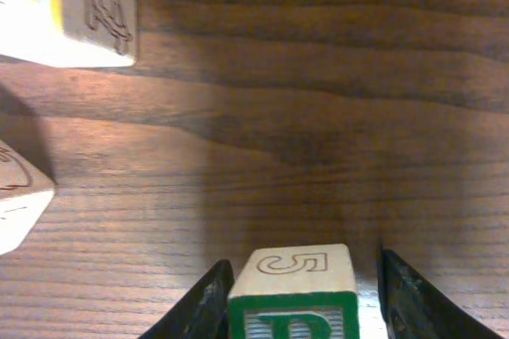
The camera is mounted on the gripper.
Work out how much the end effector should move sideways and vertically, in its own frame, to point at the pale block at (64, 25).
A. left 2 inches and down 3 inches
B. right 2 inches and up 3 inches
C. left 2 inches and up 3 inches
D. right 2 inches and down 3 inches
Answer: C
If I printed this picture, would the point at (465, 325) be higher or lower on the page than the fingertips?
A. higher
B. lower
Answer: B
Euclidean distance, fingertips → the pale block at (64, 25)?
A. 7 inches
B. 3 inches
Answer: B
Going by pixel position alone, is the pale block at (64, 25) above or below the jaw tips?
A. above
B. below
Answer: A
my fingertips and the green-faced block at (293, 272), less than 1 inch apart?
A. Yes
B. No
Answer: A
